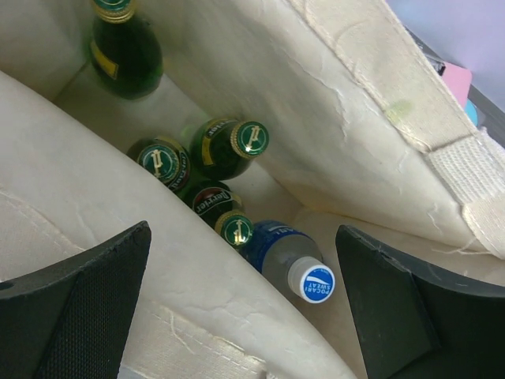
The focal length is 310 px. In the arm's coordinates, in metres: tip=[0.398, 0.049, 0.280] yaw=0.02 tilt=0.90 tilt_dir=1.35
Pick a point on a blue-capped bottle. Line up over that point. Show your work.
Blue-capped bottle: at (281, 252)
Going straight down, the gripper lands at: (204, 210)
Offset right in the image ~ 0.058 m
Offset up in the image ~ -0.034 m
Image right, in the arm's axes = (cos(yaw), sin(yaw)) = (cos(0.02), sin(0.02)) = (1.000, 0.020)
Image up, in the arm's axes = (-sin(yaw), cos(yaw)) = (-0.020, 1.000)
Move = offset right * image right + offset up * image up = 0.058 * (1.000, 0.020) + (-0.034) * (-0.020, 1.000) = (0.059, -0.033) m
New position = tip + move = (0.398, 0.049) + (0.059, -0.033) = (0.457, 0.016) m
Length of the move = sqrt(0.059**2 + (-0.033)**2) = 0.068 m
Lined up before the move (within 0.02 m)? 0.068 >= 0.02, so no
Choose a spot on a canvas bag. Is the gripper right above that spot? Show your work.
Canvas bag: at (375, 146)
Going straight down, the gripper lands at: (204, 210)
Offset right in the image ~ 0.074 m
Offset up in the image ~ 0.043 m
Image right, in the arm's axes = (cos(yaw), sin(yaw)) = (cos(0.02), sin(0.02)) = (1.000, 0.020)
Image up, in the arm's axes = (-sin(yaw), cos(yaw)) = (-0.020, 1.000)
Move = offset right * image right + offset up * image up = 0.074 * (1.000, 0.020) + 0.043 * (-0.020, 1.000) = (0.073, 0.044) m
New position = tip + move = (0.398, 0.049) + (0.073, 0.044) = (0.471, 0.093) m
Length of the move = sqrt(0.073**2 + 0.044**2) = 0.085 m
Lined up (within 0.02 m)? 0.085 >= 0.02, so no
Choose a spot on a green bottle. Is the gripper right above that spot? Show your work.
Green bottle: at (127, 61)
Going straight down, the gripper lands at: (204, 210)
Offset right in the image ~ -0.065 m
Offset up in the image ~ 0.128 m
Image right, in the arm's axes = (cos(yaw), sin(yaw)) = (cos(0.02), sin(0.02)) = (1.000, 0.020)
Image up, in the arm's axes = (-sin(yaw), cos(yaw)) = (-0.020, 1.000)
Move = offset right * image right + offset up * image up = -0.065 * (1.000, 0.020) + 0.128 * (-0.020, 1.000) = (-0.068, 0.127) m
New position = tip + move = (0.398, 0.049) + (-0.068, 0.127) = (0.330, 0.176) m
Length of the move = sqrt((-0.068)**2 + 0.127**2) = 0.144 m
Lined up (within 0.02 m)? 0.144 >= 0.02, so no
